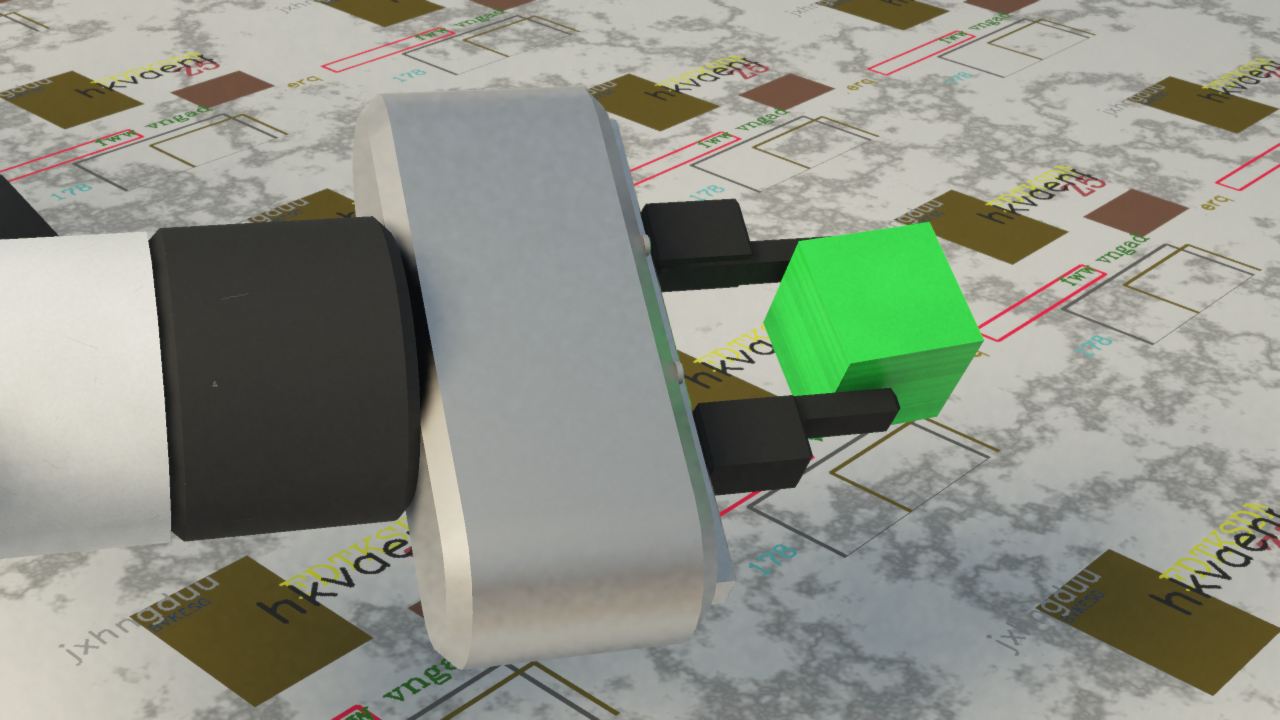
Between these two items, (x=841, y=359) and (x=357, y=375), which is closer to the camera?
(x=357, y=375)

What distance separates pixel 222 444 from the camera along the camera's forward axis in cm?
39.0

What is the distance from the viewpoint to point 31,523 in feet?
1.277

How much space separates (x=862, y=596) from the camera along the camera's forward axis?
2.006ft

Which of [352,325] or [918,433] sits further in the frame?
[918,433]

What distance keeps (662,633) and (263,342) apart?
101mm

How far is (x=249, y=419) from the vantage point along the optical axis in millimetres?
390

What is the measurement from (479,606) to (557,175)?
105 millimetres

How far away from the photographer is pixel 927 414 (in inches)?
18.51

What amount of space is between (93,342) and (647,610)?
122mm

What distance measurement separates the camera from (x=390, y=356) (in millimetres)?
397

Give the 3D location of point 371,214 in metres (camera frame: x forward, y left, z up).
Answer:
(0.447, 0.061, 0.033)

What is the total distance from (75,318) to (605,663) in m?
0.241

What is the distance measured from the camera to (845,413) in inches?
17.40

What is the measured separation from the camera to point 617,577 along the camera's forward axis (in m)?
0.395

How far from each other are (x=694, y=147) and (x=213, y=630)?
0.400m

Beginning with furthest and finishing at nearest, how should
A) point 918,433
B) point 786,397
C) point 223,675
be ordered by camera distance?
point 918,433 → point 223,675 → point 786,397

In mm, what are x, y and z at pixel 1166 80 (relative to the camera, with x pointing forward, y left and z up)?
(1000, -269, 143)

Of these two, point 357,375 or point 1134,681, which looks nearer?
point 357,375

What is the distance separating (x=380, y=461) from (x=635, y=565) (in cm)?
5.7

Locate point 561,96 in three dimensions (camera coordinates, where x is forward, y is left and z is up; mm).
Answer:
(456, 18, 61)

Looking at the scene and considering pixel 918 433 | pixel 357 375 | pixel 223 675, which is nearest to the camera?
pixel 357 375

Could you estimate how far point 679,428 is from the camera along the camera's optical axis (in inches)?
16.19
